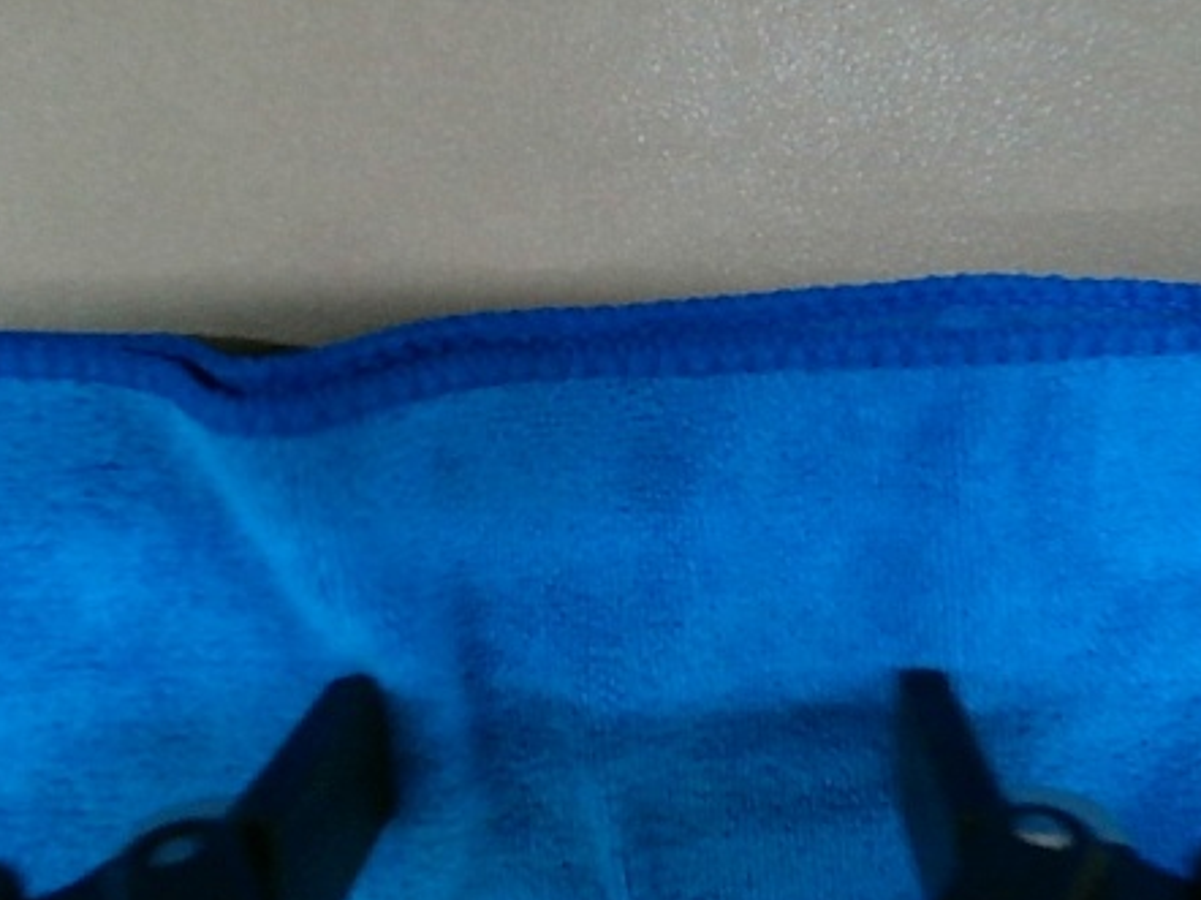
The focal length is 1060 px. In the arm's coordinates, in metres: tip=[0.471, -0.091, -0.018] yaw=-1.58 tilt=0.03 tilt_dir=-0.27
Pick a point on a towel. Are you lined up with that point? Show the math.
Towel: pixel (634, 553)
Going straight down, the gripper lands at: (640, 710)
Offset right in the picture ≈ 0.001 m
Offset up in the picture ≈ 0.031 m
Picture right, in the arm's axes = (cos(yaw), sin(yaw)) = (cos(-1.58), sin(-1.58)) = (-0.009, -1.000)
Picture up, in the arm's axes = (-sin(yaw), cos(yaw)) = (1.000, -0.009)
Move = offset right × picture right + offset up × picture up = 0.001 × (-0.009, -1.000) + 0.031 × (1.000, -0.009) = (0.031, -0.001) m
Goal = tip + move = (0.471, -0.091) + (0.031, -0.001) = (0.502, -0.092) m
Distance to move = √(0.031² + (-0.001)²) = 0.031 m
Lined up (within 0.02 m)? 0.031 ≥ 0.02, so no
